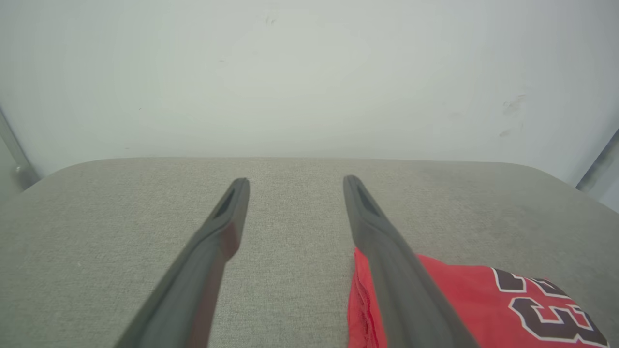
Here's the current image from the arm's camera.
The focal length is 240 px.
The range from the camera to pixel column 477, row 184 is 45.4cm.
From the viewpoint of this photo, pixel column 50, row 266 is 23.8cm away.
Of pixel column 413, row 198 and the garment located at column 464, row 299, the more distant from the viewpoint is pixel column 413, row 198.
